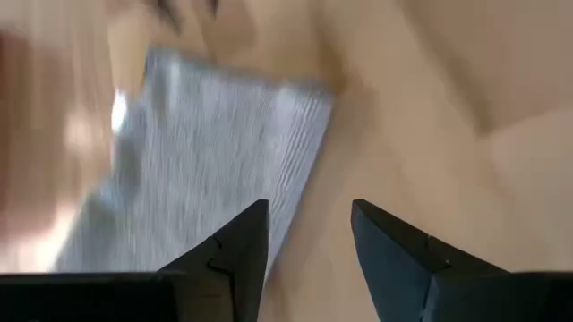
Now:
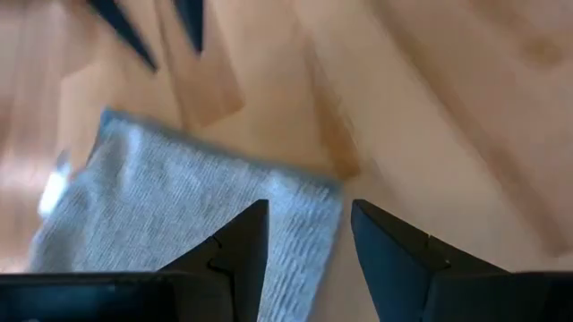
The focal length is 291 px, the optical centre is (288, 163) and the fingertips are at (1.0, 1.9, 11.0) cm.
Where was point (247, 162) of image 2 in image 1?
[261, 85]
